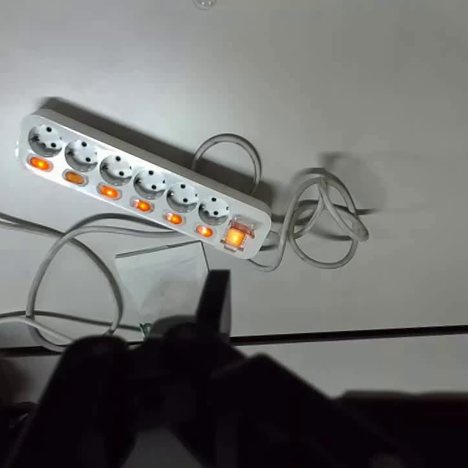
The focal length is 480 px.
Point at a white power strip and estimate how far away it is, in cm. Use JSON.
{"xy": [71, 153], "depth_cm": 57.0}
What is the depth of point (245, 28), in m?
0.546
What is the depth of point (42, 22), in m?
0.527
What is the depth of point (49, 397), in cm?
9.2
